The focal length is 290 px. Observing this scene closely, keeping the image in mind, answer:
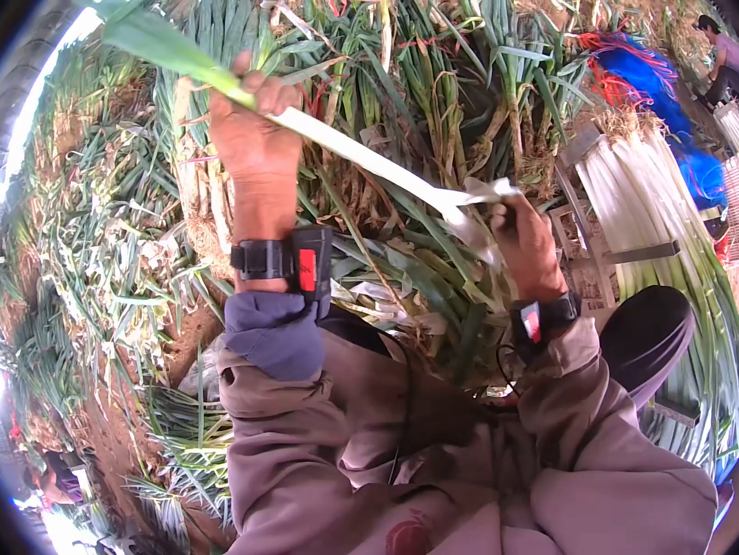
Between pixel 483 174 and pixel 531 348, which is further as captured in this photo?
pixel 483 174

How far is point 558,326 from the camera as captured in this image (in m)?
0.281

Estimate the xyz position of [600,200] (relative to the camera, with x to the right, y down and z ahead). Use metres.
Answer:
(0.535, -0.181, 0.482)

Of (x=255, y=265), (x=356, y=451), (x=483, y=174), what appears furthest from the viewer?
(x=483, y=174)

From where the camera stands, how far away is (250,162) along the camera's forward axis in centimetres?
22.6

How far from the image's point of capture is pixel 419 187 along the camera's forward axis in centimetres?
32.0

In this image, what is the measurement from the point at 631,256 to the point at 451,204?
483 millimetres

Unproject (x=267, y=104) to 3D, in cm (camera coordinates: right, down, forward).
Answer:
(-9.5, -15.5, 21.1)

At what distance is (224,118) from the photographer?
8.28 inches

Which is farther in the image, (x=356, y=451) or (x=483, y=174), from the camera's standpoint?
(x=483, y=174)

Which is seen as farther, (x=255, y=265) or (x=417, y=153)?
(x=417, y=153)

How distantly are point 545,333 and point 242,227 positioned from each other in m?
0.351

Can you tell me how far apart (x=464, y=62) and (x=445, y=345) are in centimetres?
103.3

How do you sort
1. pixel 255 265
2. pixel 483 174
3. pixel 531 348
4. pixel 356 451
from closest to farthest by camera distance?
pixel 255 265
pixel 531 348
pixel 356 451
pixel 483 174

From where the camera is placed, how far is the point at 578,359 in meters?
0.257

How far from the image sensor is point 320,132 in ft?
0.831

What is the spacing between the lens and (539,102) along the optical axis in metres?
0.741

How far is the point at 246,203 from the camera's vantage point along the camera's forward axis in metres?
0.241

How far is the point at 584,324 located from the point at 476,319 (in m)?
0.242

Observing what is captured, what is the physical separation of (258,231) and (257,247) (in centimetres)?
1.5

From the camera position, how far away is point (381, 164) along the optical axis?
0.966ft

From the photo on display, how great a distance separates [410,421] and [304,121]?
38.7 cm

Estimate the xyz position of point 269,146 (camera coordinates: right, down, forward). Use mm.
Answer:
(-95, -121, 233)
